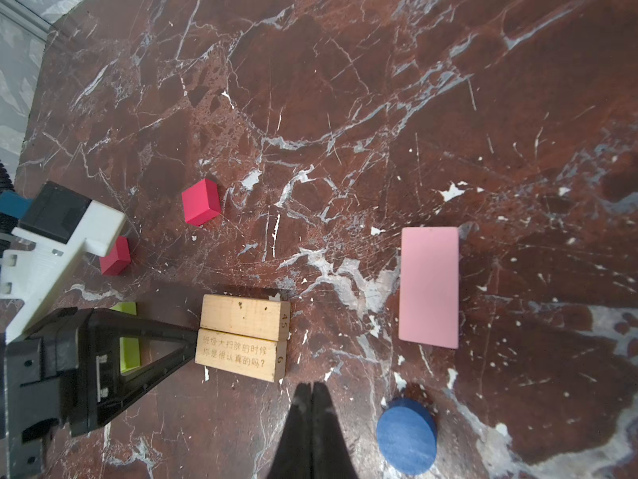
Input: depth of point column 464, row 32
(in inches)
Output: Approximately 7.1 in
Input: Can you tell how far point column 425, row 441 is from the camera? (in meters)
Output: Approximately 0.139 m
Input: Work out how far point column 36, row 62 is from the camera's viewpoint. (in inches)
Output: Approximately 21.9 in
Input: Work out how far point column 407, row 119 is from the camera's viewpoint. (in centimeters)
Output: Approximately 18.7 cm
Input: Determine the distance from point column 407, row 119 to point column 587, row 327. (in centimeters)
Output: Approximately 14.4 cm
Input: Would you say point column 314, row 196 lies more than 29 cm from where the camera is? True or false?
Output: False
